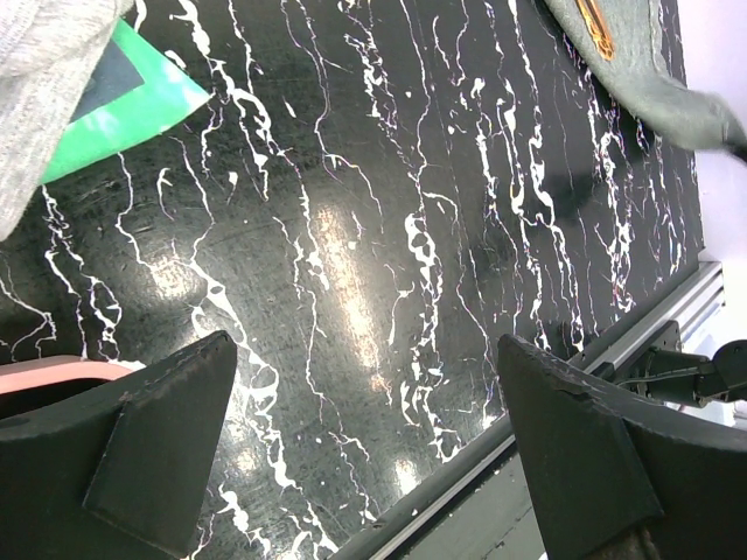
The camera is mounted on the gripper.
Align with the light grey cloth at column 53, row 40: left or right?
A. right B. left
B. left
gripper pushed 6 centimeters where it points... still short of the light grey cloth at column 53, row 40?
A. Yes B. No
A. Yes
